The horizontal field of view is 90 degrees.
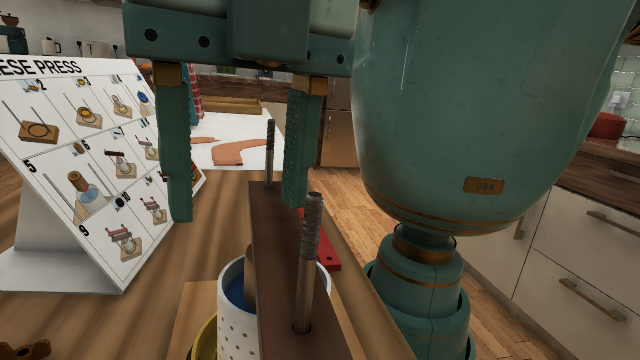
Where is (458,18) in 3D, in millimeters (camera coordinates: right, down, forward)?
(177, -206, 408)

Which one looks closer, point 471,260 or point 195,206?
point 195,206

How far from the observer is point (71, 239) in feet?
1.481

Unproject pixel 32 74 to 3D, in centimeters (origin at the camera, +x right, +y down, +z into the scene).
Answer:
(-36.4, -13.4, 40.6)

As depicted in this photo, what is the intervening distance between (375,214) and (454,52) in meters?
2.242

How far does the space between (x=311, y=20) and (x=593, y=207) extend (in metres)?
1.477

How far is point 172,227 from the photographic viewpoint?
0.559m

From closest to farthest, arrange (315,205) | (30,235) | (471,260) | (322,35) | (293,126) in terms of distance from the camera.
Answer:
(315,205) → (322,35) → (293,126) → (30,235) → (471,260)

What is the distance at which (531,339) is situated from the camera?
1463 millimetres

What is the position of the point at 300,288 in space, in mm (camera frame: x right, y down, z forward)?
(-9, 50, 147)

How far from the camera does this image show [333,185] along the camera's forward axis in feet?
10.365

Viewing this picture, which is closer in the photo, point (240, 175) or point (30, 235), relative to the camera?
point (30, 235)

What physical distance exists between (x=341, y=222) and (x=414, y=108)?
1995 millimetres

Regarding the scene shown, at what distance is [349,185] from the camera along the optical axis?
126.24 inches

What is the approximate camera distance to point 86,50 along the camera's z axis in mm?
2916

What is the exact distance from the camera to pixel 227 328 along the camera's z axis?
0.232 metres

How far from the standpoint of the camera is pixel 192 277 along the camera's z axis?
0.439 meters

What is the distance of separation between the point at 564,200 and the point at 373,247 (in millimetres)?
1086

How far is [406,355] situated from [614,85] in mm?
2114

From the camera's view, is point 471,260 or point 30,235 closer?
point 30,235

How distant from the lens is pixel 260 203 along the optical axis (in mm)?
295

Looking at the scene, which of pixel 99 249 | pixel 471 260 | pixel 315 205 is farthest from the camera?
pixel 471 260

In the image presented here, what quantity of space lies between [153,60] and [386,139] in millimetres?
373
